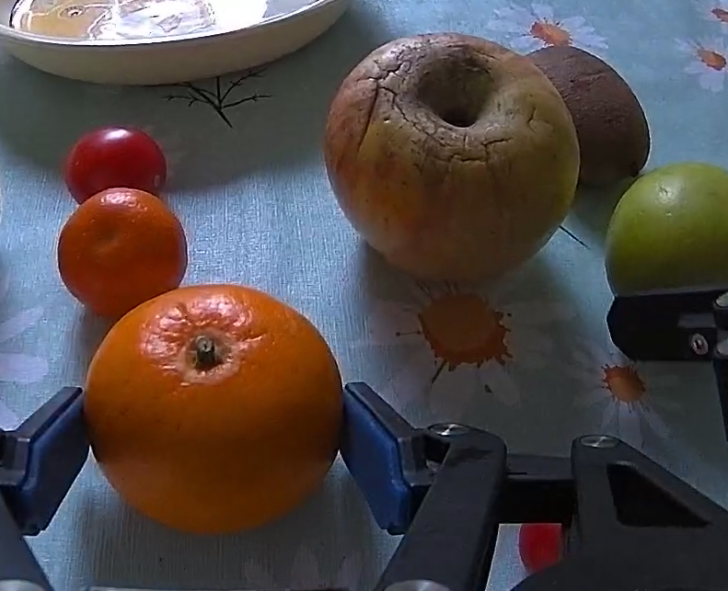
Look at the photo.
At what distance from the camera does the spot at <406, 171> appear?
16.8 cm.
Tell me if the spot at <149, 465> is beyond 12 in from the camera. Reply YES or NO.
NO.
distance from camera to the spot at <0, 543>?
6.6 cm.
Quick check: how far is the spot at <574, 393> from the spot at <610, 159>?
8.6 cm.
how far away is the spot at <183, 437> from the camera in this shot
12.1 cm.
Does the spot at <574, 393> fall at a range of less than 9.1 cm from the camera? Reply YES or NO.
NO.
